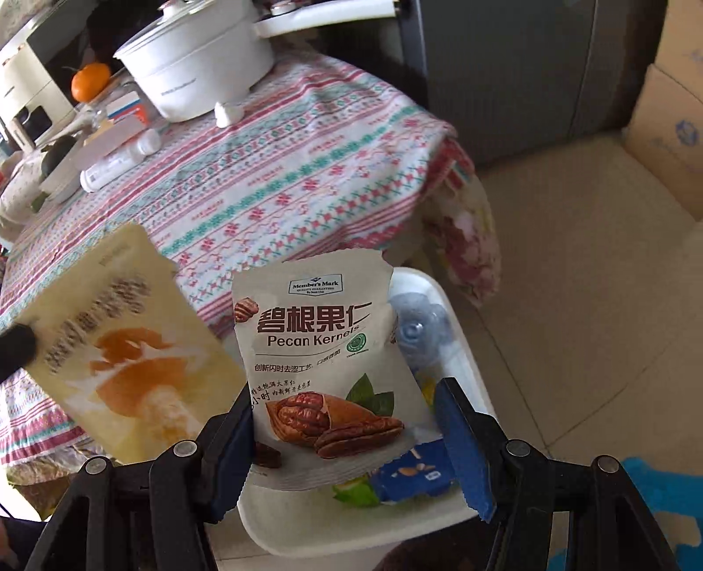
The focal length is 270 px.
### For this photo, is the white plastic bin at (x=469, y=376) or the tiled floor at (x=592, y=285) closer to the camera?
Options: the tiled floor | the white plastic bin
the white plastic bin

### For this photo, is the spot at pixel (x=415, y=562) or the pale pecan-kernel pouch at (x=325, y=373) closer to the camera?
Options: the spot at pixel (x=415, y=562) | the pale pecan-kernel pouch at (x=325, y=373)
the pale pecan-kernel pouch at (x=325, y=373)

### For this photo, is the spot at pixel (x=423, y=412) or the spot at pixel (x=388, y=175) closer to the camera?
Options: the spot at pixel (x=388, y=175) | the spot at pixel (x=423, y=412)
the spot at pixel (x=423, y=412)

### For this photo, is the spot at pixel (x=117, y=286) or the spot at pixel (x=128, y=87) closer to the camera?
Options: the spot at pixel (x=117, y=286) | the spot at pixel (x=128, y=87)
the spot at pixel (x=117, y=286)

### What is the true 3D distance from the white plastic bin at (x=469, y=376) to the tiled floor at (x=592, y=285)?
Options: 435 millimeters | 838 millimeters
435 millimeters

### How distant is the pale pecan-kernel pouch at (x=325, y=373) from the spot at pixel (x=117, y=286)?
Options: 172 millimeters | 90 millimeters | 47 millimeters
90 millimeters

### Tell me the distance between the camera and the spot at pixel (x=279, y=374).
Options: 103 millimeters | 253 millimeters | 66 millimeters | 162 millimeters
103 millimeters

